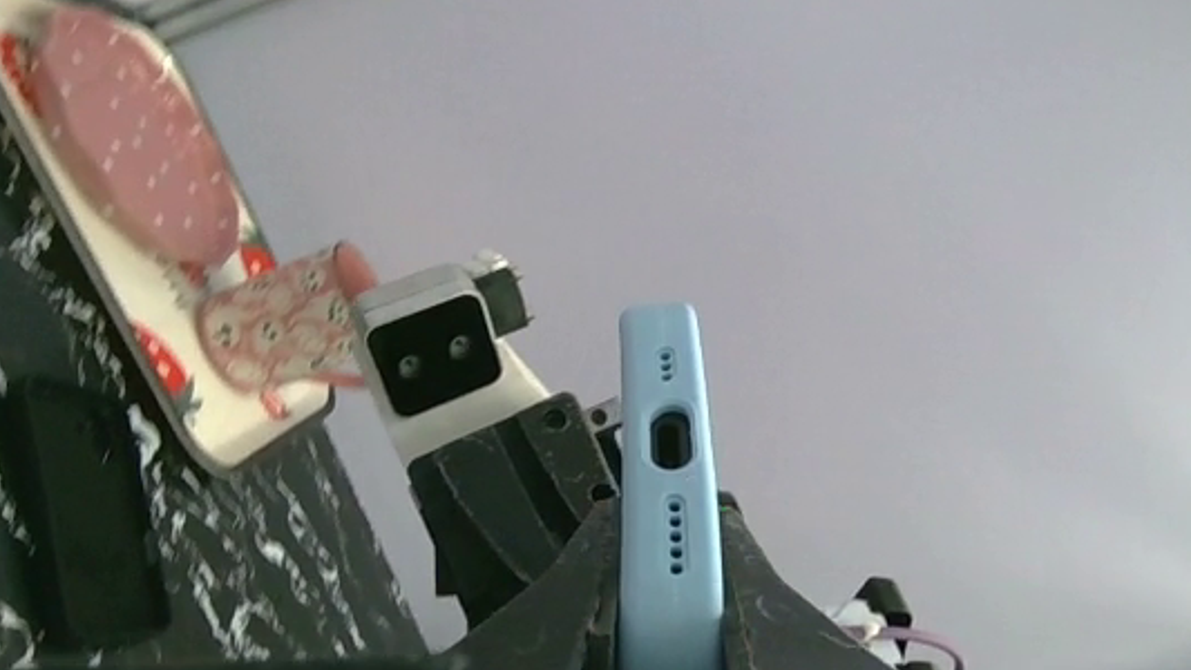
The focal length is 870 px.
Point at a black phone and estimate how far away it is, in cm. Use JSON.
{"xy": [68, 454], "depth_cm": 47.7}
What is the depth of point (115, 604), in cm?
47.3
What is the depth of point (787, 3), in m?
0.83
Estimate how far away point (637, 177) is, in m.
0.86
